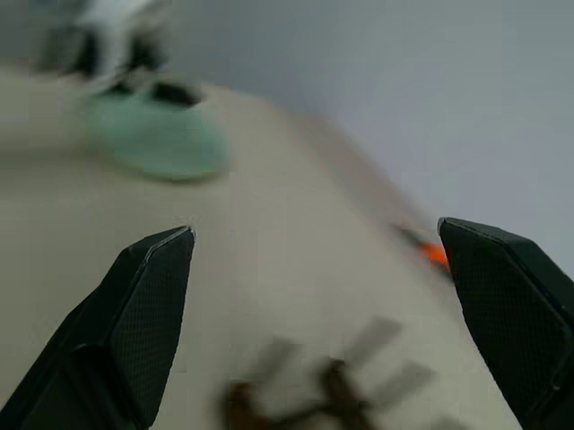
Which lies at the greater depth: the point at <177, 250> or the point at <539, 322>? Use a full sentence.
Of the point at <177, 250> and the point at <539, 322>, the one farther from the camera is the point at <177, 250>.

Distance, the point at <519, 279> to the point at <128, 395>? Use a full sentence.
The point at <519, 279> and the point at <128, 395> sit about 0.076 m from each other.

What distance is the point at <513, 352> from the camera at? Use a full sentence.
The range from the camera to the point at <513, 352> is 0.070 m.

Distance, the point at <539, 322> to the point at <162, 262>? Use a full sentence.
As the crow flies, the point at <539, 322> to the point at <162, 262> is 0.075 m.

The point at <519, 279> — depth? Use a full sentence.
The range from the camera to the point at <519, 279> is 0.067 m.

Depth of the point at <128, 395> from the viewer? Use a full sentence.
The camera's distance to the point at <128, 395> comes out to 0.063 m.

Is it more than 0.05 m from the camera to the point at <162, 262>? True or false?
true

